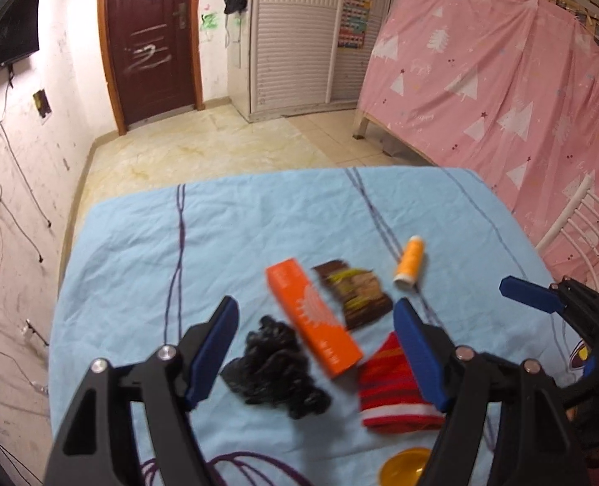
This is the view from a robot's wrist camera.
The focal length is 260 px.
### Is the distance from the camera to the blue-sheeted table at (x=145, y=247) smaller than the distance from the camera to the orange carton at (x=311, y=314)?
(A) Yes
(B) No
(B)

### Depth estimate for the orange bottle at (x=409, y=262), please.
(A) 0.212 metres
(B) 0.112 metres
(A)

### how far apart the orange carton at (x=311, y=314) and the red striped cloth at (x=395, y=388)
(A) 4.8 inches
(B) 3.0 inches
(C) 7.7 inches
(B)

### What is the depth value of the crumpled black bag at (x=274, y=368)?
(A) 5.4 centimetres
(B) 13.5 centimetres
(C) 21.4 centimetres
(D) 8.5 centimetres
(B)

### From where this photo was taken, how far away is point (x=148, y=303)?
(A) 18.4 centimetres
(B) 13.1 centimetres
(A)

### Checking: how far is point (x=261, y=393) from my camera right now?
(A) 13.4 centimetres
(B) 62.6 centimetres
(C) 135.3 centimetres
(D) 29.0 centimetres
(A)

